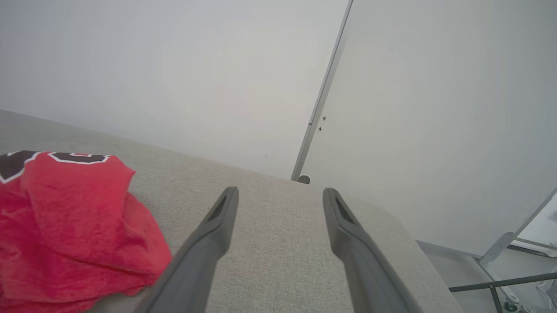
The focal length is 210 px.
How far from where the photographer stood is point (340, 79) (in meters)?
0.677

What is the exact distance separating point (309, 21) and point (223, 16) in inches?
8.91

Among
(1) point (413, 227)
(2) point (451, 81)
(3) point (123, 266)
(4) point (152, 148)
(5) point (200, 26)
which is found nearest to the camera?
(3) point (123, 266)

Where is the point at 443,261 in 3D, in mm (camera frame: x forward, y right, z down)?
(974, 776, 493)

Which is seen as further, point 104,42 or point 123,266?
point 104,42

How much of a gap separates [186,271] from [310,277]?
0.799ft

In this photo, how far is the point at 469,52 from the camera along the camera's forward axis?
614 mm

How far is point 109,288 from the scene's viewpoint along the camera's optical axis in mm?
166

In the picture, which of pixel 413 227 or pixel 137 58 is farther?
pixel 413 227

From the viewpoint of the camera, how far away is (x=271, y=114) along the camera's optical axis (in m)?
0.661

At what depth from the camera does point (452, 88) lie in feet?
2.159

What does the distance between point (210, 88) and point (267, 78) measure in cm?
17.2

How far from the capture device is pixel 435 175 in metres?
0.784

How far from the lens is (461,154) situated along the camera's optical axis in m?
0.742

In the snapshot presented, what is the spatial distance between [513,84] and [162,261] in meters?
1.010

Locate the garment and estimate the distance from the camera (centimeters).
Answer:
(74,226), 15.7 centimeters

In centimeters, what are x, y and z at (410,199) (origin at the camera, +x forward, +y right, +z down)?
(83.6, 52.1, 17.2)

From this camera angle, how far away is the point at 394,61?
643 mm
